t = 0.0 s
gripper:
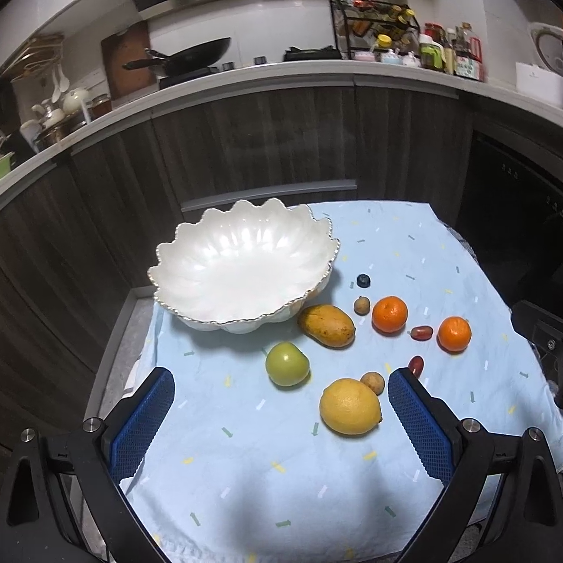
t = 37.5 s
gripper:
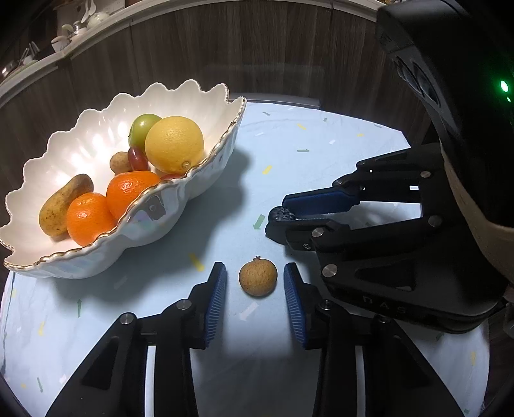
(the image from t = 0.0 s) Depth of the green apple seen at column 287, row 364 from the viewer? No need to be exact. 272 mm
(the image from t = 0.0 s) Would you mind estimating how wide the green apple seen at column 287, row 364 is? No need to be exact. 50 mm
